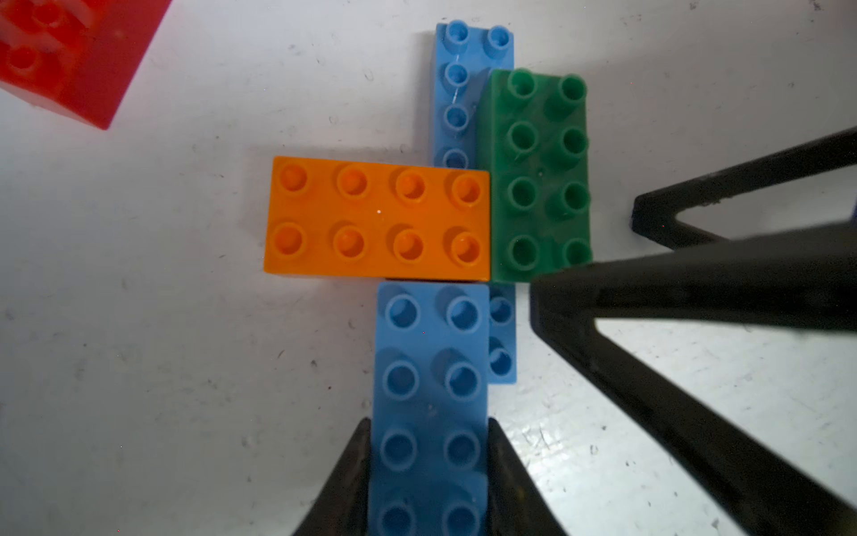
Can you estimate how wide the orange brick near (375,217) actually is, in mm? Format: JSON Answer: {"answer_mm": 32}
Please give distance of the orange brick near (375,217) from the dark green brick near (540,175). Use mm. Format: JSON Answer: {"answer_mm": 52}
What's the biggest dimension of the orange brick near (375,217), in mm? Format: JSON Answer: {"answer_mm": 65}
